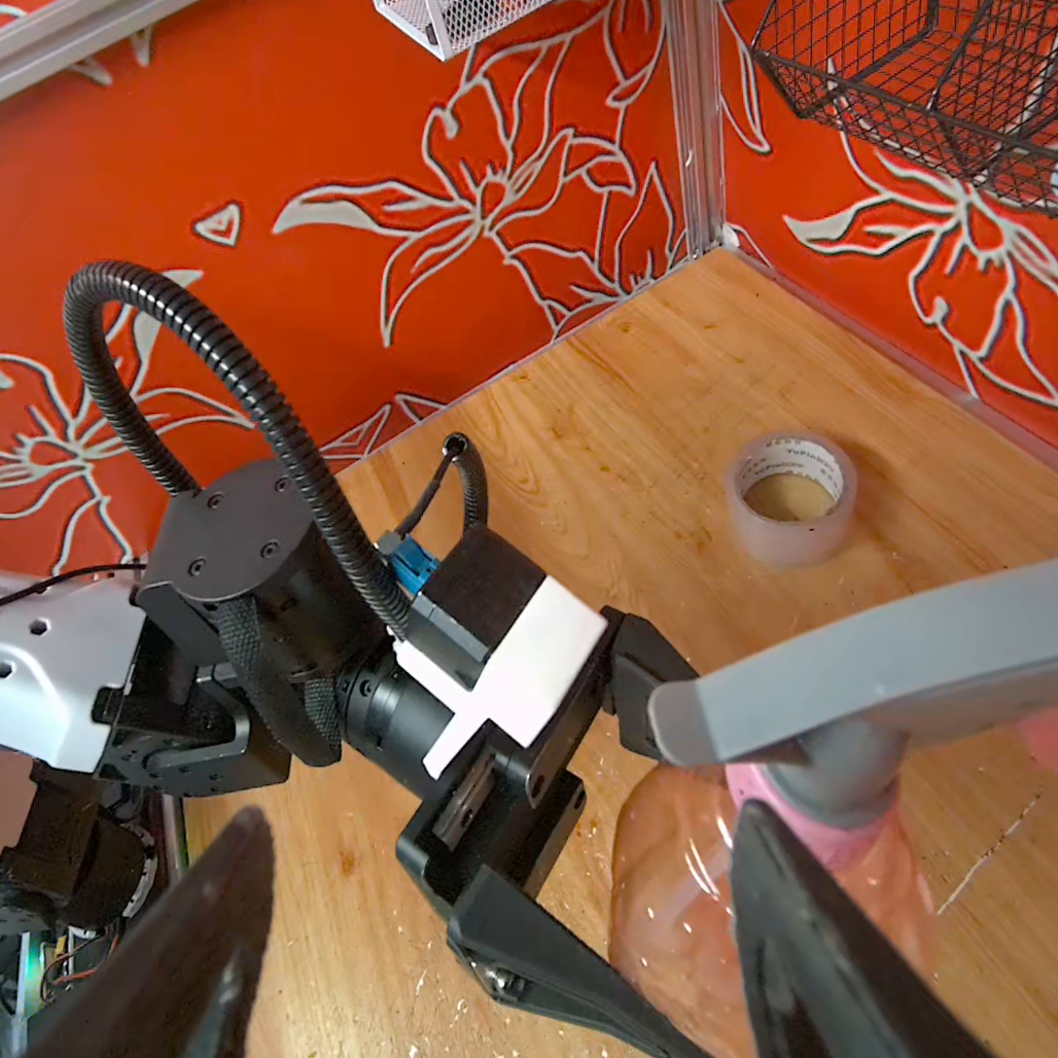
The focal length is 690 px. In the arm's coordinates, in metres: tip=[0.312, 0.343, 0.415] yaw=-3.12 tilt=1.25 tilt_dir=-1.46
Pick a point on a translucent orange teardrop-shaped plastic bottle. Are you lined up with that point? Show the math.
Translucent orange teardrop-shaped plastic bottle: at (673, 948)
Going straight down, the gripper lands at: (632, 1005)
Error right in the image ≈ 0.014 m
Error up in the image ≈ 0.007 m
Image right, in the arm's axes = (cos(yaw), sin(yaw)) = (cos(-3.12), sin(-3.12)) = (-1.000, -0.022)
Image up, in the arm's axes = (-sin(yaw), cos(yaw)) = (0.022, -1.000)
Move = error right · image right + error up · image up = 0.014 · (-1.000, -0.022) + 0.007 · (0.022, -1.000) = (-0.014, -0.007) m
Goal = tip + move = (0.312, 0.343) + (-0.014, -0.007) = (0.298, 0.336) m
Length of the move = √((-0.014)² + (-0.007)²) = 0.016 m
Lined up (within 0.02 m)? 0.016 < 0.02, so yes
